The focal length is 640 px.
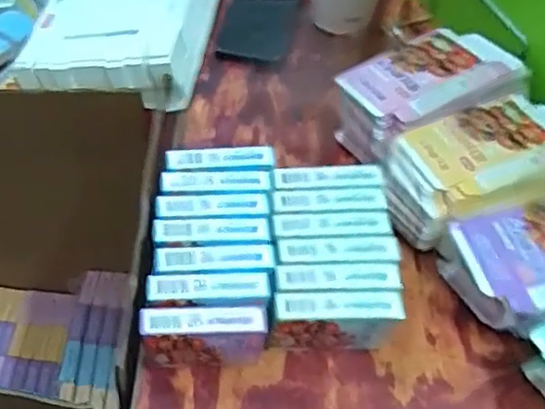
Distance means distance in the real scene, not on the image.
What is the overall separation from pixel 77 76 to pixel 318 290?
1.162 ft

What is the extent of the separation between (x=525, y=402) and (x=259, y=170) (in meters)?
0.273

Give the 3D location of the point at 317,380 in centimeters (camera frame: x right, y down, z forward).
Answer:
(3.4, 14.0, 51.3)

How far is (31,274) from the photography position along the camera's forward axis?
103.2cm

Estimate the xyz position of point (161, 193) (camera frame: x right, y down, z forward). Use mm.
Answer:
(-94, -9, 531)

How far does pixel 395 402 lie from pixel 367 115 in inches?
9.93

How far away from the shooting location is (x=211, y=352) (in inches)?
19.02

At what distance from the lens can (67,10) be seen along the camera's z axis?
72.9 cm

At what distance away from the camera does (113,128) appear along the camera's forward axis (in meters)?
0.670

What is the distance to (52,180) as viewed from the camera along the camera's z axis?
74.9cm

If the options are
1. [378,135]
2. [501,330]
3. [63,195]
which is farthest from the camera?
[63,195]

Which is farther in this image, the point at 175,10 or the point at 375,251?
the point at 175,10

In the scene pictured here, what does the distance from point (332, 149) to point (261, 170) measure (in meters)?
0.139

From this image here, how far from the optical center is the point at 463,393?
1.719ft

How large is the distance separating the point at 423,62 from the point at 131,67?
27.9 centimetres

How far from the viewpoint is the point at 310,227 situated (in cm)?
52.4

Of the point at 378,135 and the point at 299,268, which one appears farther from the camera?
the point at 378,135

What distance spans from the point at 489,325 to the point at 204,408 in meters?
0.242

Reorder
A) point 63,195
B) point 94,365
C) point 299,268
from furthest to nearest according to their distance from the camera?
point 94,365, point 63,195, point 299,268

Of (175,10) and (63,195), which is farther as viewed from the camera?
(63,195)

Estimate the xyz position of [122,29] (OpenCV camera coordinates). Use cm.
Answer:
(-16.5, -19.1, 69.7)

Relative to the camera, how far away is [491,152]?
597mm

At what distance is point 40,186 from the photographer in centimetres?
76.1
